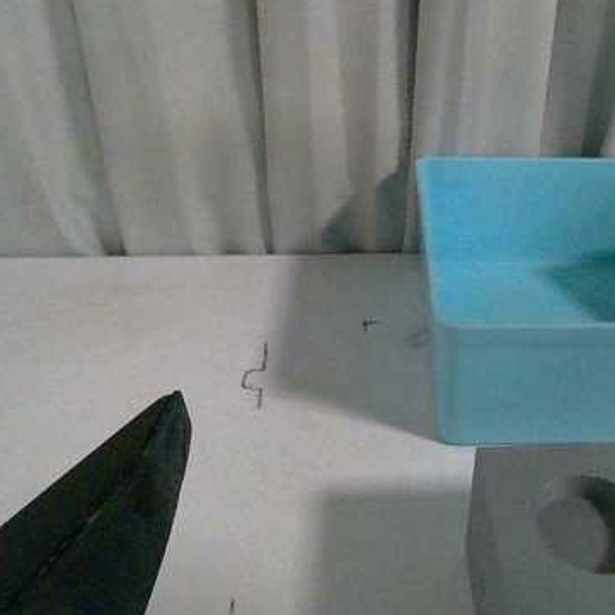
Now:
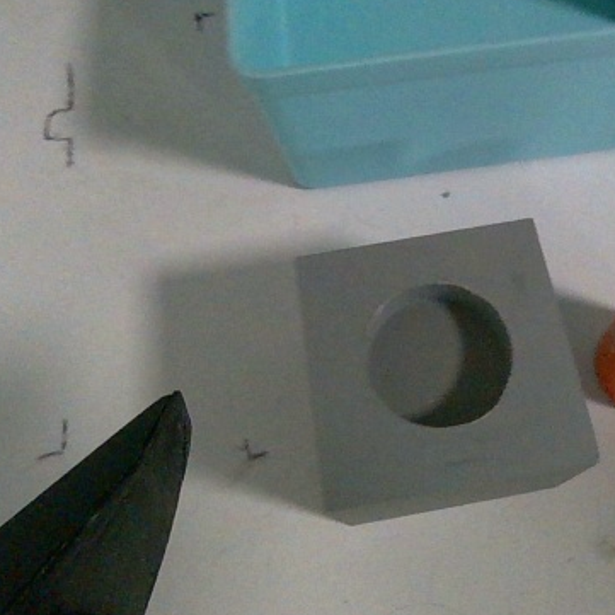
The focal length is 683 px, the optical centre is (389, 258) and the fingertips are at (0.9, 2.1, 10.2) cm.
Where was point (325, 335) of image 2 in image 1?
[502, 501]
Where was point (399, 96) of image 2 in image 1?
[543, 358]
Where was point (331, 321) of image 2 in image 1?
[506, 491]
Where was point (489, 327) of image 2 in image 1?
out of view
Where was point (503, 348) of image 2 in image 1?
out of view
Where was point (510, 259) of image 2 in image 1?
out of view
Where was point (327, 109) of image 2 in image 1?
[491, 362]
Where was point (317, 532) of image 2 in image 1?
out of view
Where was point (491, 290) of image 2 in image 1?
out of view
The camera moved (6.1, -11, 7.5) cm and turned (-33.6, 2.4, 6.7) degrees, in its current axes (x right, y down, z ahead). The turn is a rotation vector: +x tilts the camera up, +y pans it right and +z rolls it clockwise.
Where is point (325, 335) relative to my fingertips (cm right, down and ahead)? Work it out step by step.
Same point in image 1: (502, 501)
Lens distortion: small
Corrected for the turn = (502, 501) rotated by (33.6, -2.4, -6.7) degrees = (473, 75)
Shift in y = 75 - 335 = -260 px
Pixels from centre = 75 - 258 = -183 px
Depth = (focal length · move down - pixels from centre · move ahead) / shift = (683 · (-11) - (-183) · 7.5) / (-260) = (-7513 - (-1372.5)) / (-260) = -6140.5 / (-260) = 23.6 cm
Right of the camera = (x - centre x) · depth / focal length = (325 - 389) · 23.6 / 683 = -2.2 cm
Down from the camera = (y - centre y) · depth / focal length = (335 - 258) · 23.6 / 683 = 2.7 cm
Offset = (right, down, depth) - fingertips = (-2.2, 2.7, 23.6) - (0.9, 2.1, 10.2) = (-3.1, 0.6, 13.4) cm
Would the fingertips close on that exact spot? no
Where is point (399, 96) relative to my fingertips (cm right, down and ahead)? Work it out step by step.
Same point in image 1: (543, 358)
Lens distortion: small
Corrected for the turn = (543, 358) rotated by (33.6, -2.4, -6.7) degrees = (513, -82)
Shift in y = -82 - 96 = -178 px
Pixels from centre = -82 - 258 = -340 px
Depth = (focal length · move down - pixels from centre · move ahead) / shift = (683 · (-11) - (-340) · 7.5) / (-178) = (-7513 - (-2550)) / (-178) = -4963 / (-178) = 27.9 cm
Right of the camera = (x - centre x) · depth / focal length = (399 - 389) · 27.9 / 683 = 0.4 cm
Down from the camera = (y - centre y) · depth / focal length = (96 - 258) · 27.9 / 683 = -6.6 cm
Offset = (right, down, depth) - fingertips = (0.4, -6.6, 27.9) - (0.9, 2.1, 10.2) = (-0.5, -8.7, 17.7) cm
Would the fingertips close on that exact spot? no
